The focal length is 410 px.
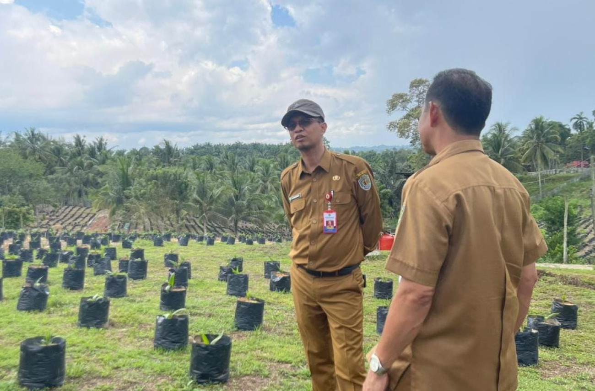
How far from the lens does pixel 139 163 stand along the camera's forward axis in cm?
2991

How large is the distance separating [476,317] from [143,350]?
3577 millimetres

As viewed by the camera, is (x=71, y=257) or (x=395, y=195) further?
(x=395, y=195)

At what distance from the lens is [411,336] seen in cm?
129

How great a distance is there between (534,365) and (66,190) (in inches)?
1578

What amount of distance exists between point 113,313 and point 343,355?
4.02 metres

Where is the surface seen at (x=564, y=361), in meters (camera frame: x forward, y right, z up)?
(4.34, 2.79, -1.74)

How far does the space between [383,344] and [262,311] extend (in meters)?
3.71

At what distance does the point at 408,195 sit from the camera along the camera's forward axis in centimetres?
136

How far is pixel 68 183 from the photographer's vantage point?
37375 mm

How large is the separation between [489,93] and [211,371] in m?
2.93

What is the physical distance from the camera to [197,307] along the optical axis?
226 inches

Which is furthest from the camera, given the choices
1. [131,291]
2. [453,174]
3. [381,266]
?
[381,266]

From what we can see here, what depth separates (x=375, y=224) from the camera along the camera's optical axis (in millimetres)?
2646

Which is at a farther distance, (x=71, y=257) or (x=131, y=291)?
(x=71, y=257)

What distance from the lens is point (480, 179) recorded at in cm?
132

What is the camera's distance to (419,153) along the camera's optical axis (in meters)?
23.8

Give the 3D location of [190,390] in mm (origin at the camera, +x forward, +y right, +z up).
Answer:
(3195, -823, -1501)

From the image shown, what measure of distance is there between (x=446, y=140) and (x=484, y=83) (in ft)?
0.71

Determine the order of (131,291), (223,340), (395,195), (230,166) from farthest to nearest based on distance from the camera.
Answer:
(230,166) > (395,195) > (131,291) > (223,340)

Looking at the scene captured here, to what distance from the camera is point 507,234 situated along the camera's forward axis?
4.42 feet

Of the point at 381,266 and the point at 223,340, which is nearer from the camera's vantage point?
the point at 223,340

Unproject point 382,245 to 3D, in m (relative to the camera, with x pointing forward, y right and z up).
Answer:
(12.55, 2.58, -1.51)
